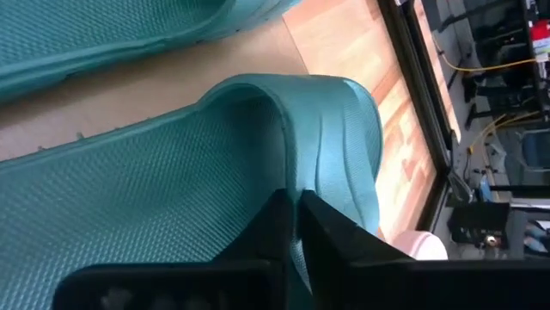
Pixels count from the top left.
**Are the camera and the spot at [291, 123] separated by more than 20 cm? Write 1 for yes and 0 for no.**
0

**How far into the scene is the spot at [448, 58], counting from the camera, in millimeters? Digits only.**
3383

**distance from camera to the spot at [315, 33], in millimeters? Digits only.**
283

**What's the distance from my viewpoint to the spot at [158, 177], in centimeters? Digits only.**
11.7

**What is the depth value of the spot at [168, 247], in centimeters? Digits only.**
11.2

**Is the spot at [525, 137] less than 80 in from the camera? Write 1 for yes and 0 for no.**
0

